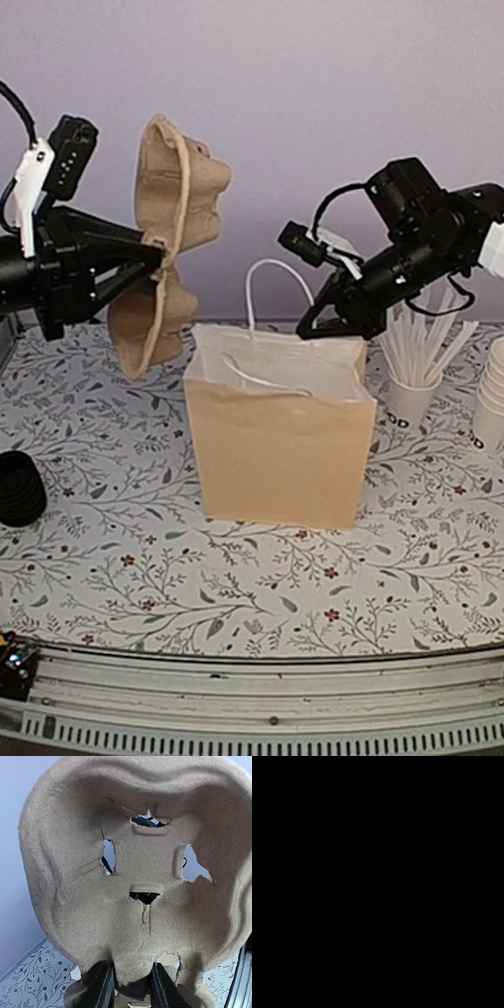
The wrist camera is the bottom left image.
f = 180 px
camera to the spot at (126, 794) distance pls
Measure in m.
0.063m.
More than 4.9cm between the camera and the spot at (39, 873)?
Yes.
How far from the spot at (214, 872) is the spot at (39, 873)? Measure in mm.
81mm.
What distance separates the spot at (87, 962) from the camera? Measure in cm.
8.9cm.
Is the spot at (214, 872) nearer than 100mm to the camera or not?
Yes.
